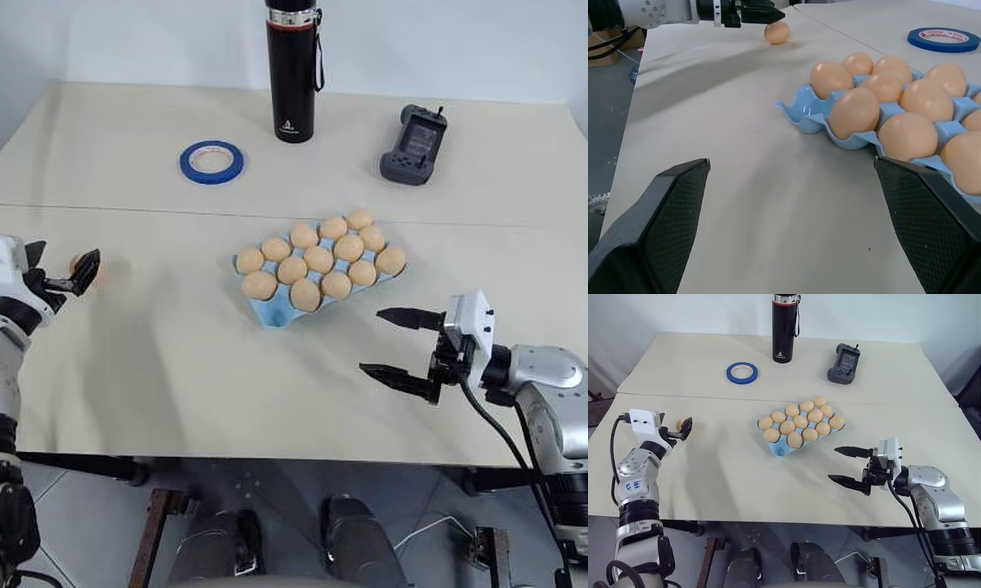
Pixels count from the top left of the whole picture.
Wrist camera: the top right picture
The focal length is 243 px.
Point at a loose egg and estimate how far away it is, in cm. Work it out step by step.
Location: (776, 33)
Edges: (765, 37), (789, 29)
Apparent size = √((789 − 765)² + (37 − 29)²) = 25 px
True size ≈ 5.0 cm
Depth = focal length × true size ÷ apparent size = 243 × 5.0 ÷ 25 = 48.6 cm
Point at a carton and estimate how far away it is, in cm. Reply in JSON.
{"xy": [799, 116], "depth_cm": 26.2}
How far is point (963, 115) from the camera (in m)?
0.225
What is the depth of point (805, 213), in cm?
18.1
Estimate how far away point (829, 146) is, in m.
0.238
